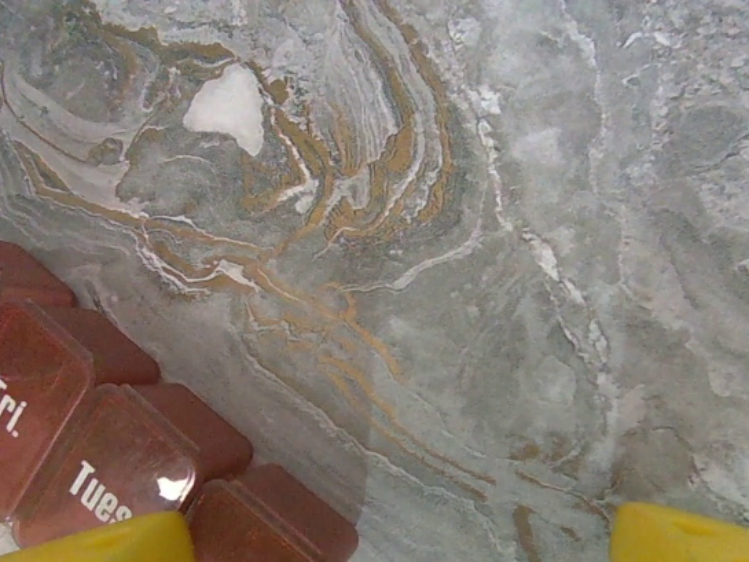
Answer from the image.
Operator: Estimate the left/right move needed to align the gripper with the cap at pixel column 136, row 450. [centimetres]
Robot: 4.9 cm to the left.
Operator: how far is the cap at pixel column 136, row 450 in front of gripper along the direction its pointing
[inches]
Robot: 0.4 in.
